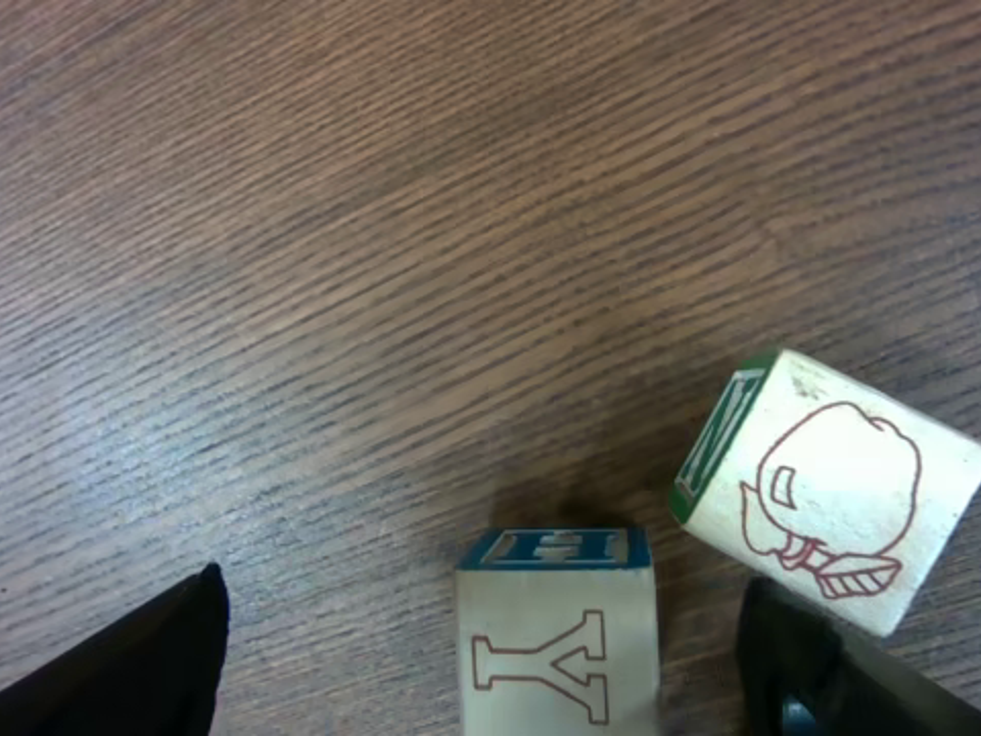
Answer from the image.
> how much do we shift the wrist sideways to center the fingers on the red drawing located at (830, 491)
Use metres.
right 0.047
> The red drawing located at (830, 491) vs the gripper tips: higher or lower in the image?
higher
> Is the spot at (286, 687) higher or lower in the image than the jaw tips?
lower
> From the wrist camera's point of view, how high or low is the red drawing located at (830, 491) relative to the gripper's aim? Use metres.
up 0.019
